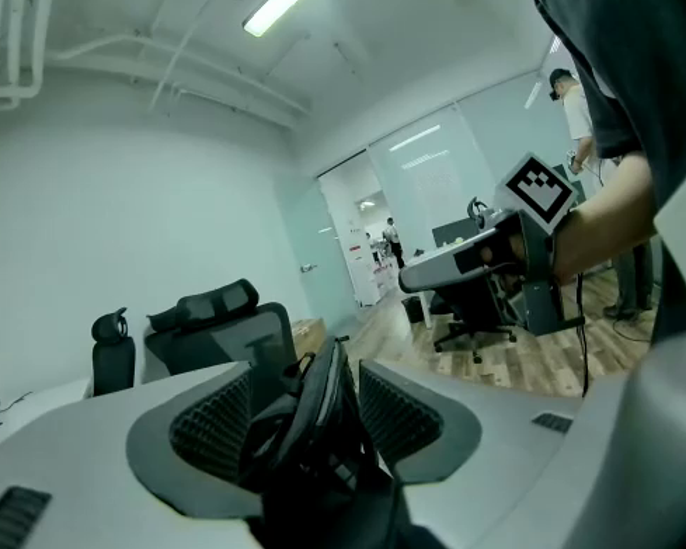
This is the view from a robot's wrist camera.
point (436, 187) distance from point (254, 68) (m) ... 3.00
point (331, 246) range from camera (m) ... 3.51
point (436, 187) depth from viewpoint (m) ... 2.67
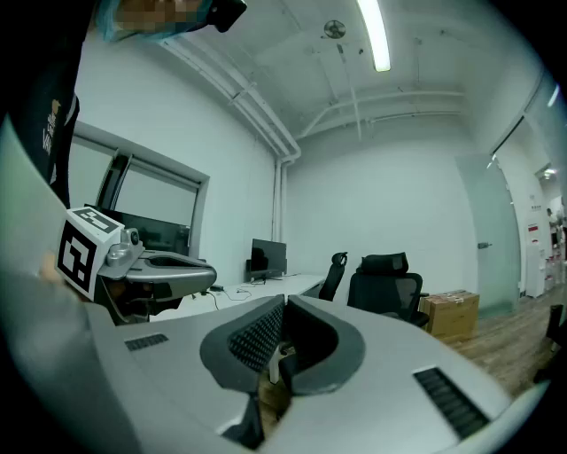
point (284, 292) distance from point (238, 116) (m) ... 2.37
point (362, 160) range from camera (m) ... 2.00
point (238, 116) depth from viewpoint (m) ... 1.59
